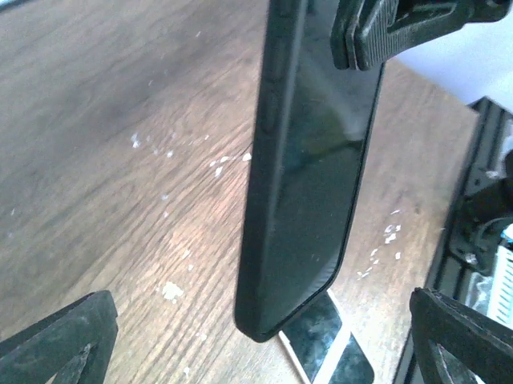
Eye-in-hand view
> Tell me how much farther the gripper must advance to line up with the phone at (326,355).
Around 15.7 cm forward.
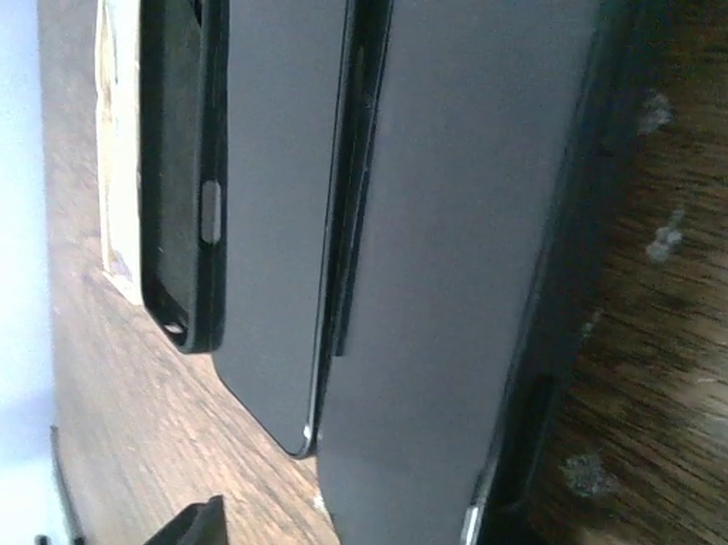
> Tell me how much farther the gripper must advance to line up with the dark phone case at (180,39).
Around 15.6 cm forward.
